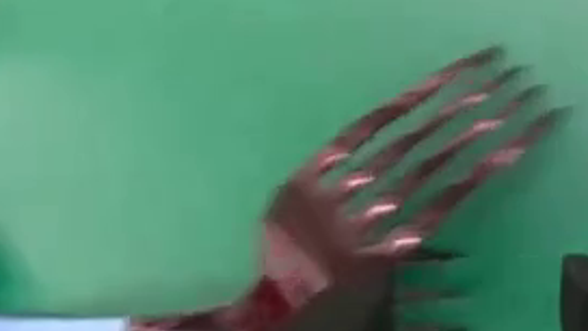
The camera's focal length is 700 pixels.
Depth of the point at (301,210) from the viewer?
~5.7 inches.
Of the point at (275,94) and the point at (14,163), which one is farther from the camera?
The point at (14,163).
At what distance from the camera does the point at (102,187) appear?
~8.0 inches.
Which object lies further away from the lens, the point at (385,176) or the point at (197,301)?
The point at (197,301).
Find the real distance, not the image one, between the point at (301,210) and the point at (102,187).
~3.1 inches.
Kindly provide the distance between the point at (197,301) and the point at (385,176).
~2.6 inches.
Camera distance of the point at (489,9)?
~5.6 inches.
